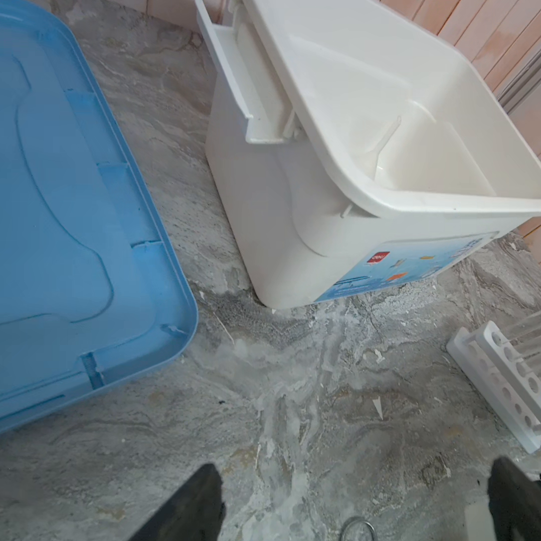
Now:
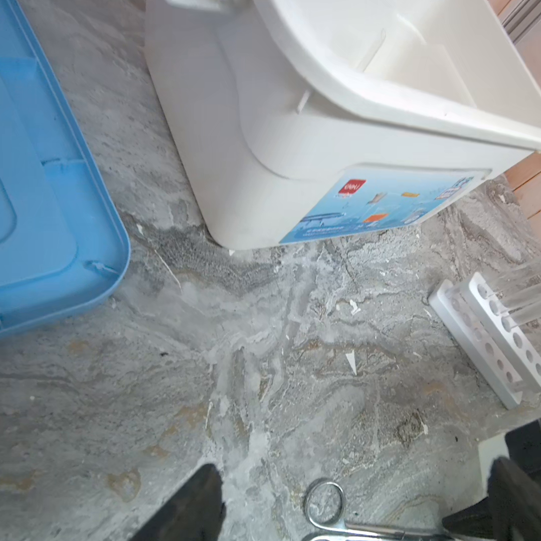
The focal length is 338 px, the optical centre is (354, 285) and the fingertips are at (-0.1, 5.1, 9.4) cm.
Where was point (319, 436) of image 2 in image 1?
[351, 477]
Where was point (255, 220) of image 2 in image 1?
[298, 287]
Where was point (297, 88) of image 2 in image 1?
[341, 200]
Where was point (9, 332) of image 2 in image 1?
[110, 386]
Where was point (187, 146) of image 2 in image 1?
[239, 223]
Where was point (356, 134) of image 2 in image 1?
[384, 225]
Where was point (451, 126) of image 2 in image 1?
[460, 213]
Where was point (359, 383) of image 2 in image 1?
[385, 427]
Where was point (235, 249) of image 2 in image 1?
[277, 308]
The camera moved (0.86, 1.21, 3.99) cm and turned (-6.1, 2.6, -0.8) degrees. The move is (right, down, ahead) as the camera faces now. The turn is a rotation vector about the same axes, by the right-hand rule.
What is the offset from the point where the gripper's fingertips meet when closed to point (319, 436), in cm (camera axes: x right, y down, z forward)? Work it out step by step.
Same point in image 1: (351, 477)
Lens distortion: small
Corrected for the turn = (351, 477) rotated by (6.1, -2.6, 0.8) degrees = (334, 432)
Shift in x = 334 − 319 = 15 px
Pixels from centre = 334 − 354 = -20 px
Depth = (focal length × move right − pixels from centre × move ahead) / shift = (338 × 0.86 − (-20) × 3.99) / 15 = (290.68 − (-79.8)) / 15 = 370.48 / 15 = 24.7 cm
Right of the camera ≈ -2.5 cm
Down from the camera ≈ 10.3 cm
Offset = (right, down, depth) − fingertips = (-2.5, 10.3, 24.7) − (-0.1, 5.1, 9.4) = (-2.4, 5.2, 15.3) cm
Is that point where the fingertips would close? no
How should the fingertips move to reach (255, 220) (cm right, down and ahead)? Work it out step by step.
Same point in image 1: (298, 287)
Lens distortion: small, but non-square pixels can throw off triangulation
Estimated depth ≈ 22.2 cm
Right of the camera ≈ -6.5 cm
Down from the camera ≈ -4.0 cm
Offset = (right, down, depth) − fingertips = (-6.5, -4.0, 22.2) − (-0.1, 5.1, 9.4) = (-6.4, -9.1, 12.8) cm
Is that point where the fingertips would close? no
